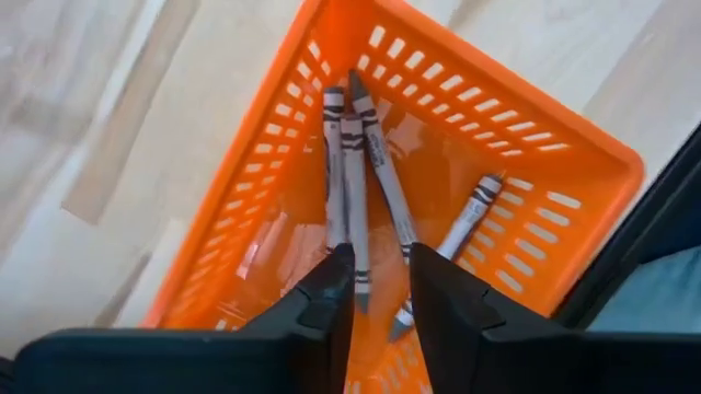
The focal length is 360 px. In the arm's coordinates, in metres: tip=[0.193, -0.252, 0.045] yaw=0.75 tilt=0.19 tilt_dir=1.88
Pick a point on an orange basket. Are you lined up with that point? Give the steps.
Orange basket: pixel (473, 124)
Going straight down, the gripper lands at: (368, 225)
Offset right in the picture ≈ 0.038 m
Offset up in the picture ≈ 0.042 m
Picture right, in the arm's axes = (cos(yaw), sin(yaw)) = (cos(0.75), sin(0.75)) = (0.732, 0.682)
Picture up, in the arm's axes = (-sin(yaw), cos(yaw)) = (-0.682, 0.732)
Move = offset right · picture right + offset up · picture up = 0.038 · (0.732, 0.682) + 0.042 · (-0.682, 0.732) = (-0.001, 0.057) m
New position = tip + move = (0.193, -0.252) + (-0.001, 0.057) = (0.192, -0.195) m
Length of the move = √((-0.001)² + 0.057²) = 0.057 m
Lined up (within 0.02 m)? 0.057 ≥ 0.02, so no
